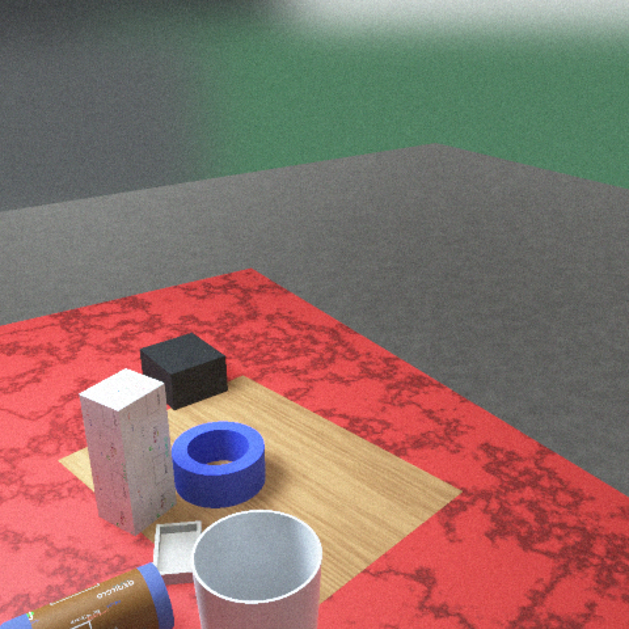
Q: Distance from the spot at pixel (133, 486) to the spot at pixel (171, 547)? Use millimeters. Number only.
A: 78
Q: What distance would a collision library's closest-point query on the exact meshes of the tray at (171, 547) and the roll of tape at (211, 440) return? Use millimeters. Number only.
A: 40
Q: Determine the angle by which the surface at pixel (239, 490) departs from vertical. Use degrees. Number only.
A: 0
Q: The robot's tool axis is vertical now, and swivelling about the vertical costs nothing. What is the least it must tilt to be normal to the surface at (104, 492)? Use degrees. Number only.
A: 90
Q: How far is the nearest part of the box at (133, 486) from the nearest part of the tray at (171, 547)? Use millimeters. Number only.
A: 19
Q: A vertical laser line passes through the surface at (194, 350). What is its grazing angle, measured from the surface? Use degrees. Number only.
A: 90
